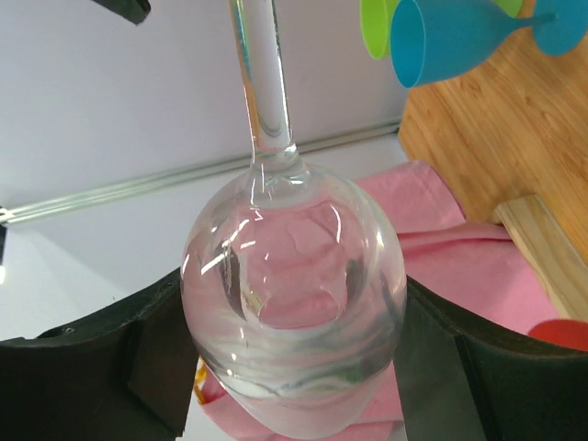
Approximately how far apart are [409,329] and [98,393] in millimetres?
86

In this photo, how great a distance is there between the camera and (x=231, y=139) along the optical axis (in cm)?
80.6

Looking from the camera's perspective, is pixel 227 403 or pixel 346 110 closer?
pixel 227 403

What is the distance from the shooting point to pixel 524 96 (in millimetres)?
435

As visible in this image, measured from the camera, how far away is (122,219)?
2.719 feet

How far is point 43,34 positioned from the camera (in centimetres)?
53.4

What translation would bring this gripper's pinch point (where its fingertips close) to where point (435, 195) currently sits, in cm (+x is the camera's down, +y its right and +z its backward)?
(-5.0, 15.2, -24.9)

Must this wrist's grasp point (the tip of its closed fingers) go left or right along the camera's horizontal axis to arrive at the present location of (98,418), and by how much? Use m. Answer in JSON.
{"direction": "left", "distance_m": 0.038}

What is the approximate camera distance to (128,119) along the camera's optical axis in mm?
700

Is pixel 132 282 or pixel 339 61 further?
pixel 132 282

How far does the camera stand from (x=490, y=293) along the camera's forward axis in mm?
505

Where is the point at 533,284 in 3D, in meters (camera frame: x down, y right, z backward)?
(0.078, 0.301, -0.457)

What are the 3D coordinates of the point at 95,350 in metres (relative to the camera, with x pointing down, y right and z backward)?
(0.023, -0.036, -0.063)

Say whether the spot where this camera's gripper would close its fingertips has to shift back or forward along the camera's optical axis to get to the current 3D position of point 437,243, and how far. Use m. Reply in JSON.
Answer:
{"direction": "forward", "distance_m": 0.308}

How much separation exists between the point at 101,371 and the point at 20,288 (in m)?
0.898

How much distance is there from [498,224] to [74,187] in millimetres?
859

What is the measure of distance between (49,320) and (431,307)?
84.7 cm

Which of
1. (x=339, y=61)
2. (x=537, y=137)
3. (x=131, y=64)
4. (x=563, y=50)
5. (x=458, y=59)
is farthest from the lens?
(x=339, y=61)

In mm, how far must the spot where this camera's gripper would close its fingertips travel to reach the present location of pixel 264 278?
64

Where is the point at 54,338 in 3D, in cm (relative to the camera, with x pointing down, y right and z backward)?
(2.1, -4.5, -6.5)

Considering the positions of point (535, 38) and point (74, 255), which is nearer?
point (535, 38)

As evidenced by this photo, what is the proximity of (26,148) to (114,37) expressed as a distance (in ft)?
1.038

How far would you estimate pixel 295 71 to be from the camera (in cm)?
69.6

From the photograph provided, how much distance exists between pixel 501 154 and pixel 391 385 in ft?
1.217

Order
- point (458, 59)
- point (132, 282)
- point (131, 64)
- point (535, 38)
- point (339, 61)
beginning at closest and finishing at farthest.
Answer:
1. point (458, 59)
2. point (535, 38)
3. point (131, 64)
4. point (339, 61)
5. point (132, 282)

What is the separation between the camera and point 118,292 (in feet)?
2.436

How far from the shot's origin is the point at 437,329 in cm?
9.0
